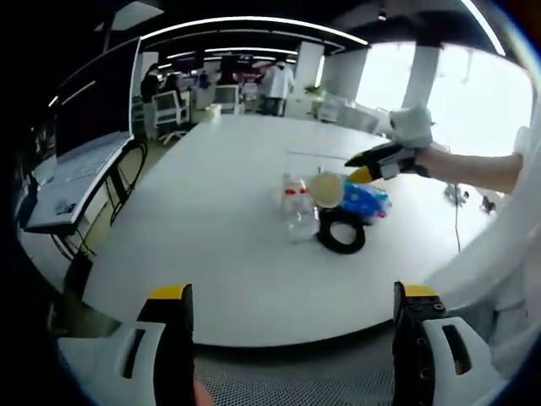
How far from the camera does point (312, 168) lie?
1.801ft

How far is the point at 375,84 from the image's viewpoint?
9.607 ft

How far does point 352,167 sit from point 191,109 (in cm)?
356.5

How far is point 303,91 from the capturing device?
125.82 inches

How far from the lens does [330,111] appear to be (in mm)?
2780

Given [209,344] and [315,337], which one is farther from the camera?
[315,337]

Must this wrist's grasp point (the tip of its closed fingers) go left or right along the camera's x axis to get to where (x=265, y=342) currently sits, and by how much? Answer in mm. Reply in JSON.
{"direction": "left", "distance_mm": 27}

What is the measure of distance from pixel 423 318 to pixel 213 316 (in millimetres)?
232

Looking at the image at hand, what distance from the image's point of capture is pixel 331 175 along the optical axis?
0.34 meters

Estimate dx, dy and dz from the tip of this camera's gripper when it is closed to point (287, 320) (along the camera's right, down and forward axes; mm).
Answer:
(2, 98, 84)

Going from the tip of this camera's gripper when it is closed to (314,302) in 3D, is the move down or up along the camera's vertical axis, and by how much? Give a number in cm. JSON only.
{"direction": "down", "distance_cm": 8.4}

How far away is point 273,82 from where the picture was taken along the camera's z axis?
225.2 cm

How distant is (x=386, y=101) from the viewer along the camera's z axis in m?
2.77

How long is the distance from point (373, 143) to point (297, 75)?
4.95m

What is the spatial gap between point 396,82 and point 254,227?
3882mm

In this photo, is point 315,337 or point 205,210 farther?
point 205,210

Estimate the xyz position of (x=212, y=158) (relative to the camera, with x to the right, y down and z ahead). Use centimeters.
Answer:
(-23.8, -15.9, 51.4)

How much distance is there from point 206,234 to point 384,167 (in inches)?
13.03

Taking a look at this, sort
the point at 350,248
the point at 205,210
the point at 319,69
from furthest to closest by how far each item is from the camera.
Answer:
the point at 319,69 > the point at 205,210 > the point at 350,248

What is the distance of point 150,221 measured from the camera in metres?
0.29

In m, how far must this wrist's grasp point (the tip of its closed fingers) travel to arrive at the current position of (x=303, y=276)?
0.15

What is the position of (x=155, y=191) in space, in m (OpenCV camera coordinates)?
(-0.330, -0.044, 0.358)

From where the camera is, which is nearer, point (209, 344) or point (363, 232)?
point (209, 344)

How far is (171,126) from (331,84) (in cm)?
482.6

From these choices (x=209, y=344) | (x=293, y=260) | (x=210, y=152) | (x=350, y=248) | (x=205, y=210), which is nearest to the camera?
(x=209, y=344)

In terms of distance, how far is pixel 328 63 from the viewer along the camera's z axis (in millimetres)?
4367

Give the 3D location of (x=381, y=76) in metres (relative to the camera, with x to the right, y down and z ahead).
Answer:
(2.010, -2.851, 2.678)
